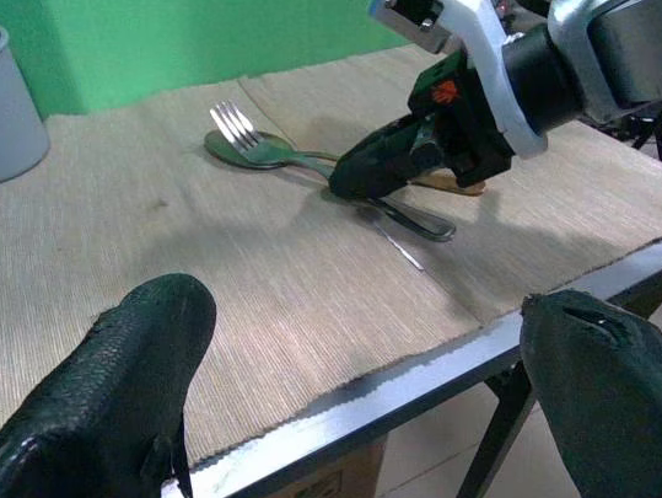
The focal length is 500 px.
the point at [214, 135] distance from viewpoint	14.2 in
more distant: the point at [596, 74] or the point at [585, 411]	The point at [596, 74]
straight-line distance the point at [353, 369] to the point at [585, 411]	6.0 in
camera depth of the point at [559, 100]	8.7 in
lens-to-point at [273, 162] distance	13.6 in
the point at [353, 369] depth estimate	8.8 in
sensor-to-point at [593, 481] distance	3.0 in
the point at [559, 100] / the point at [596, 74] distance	0.7 in
